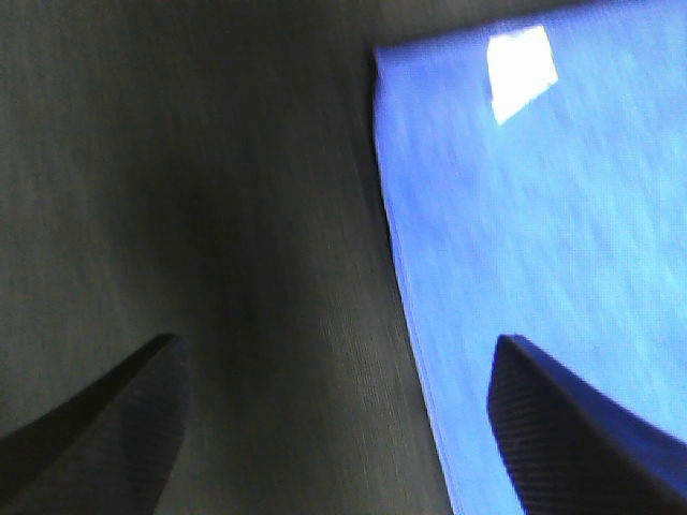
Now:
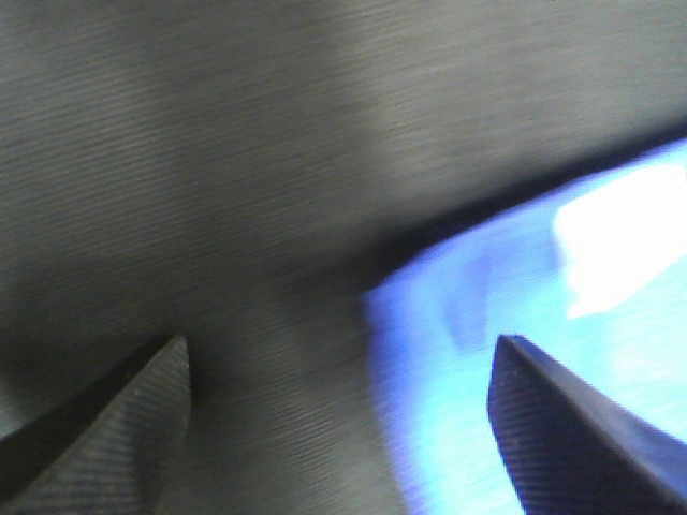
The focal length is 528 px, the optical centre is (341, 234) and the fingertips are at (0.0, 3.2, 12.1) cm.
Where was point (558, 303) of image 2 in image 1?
[488, 107]
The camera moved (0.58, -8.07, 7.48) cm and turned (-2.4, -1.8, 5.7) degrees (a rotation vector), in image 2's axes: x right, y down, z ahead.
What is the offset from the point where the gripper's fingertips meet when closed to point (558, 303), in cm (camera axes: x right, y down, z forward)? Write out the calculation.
In image 1: (488, 107)
Lens distortion: small
With the camera's turn undone = (488, 107) rotated by (2.4, 1.8, -5.7) degrees = (493, 67)
Disparity in y = 67 − 303 = -236 px
Pixels from centre = 67 − 234 = -167 px
Depth = (focal length × move down − pixels from centre × move ahead) ÷ disparity = (528 × (-8.07) − (-167) × 7.48) ÷ (-236) = (-4260.96 − (-1249.16)) ÷ (-236) = -3011.8 ÷ (-236) = 12.8 cm
Right of the camera = (x − centre x) × depth ÷ focal length = (558 − 341) × 12.8 ÷ 528 = 5.3 cm
Down from the camera = (y − centre y) × depth ÷ focal length = (303 − 234) × 12.8 ÷ 528 = 1.7 cm
Offset = (right, down, depth) − fingertips = (5.3, 1.7, 12.8) − (0.0, 3.2, 12.1) = (5.3, -1.5, 0.7) cm
If I closed now, would that point be between the fingertips? no
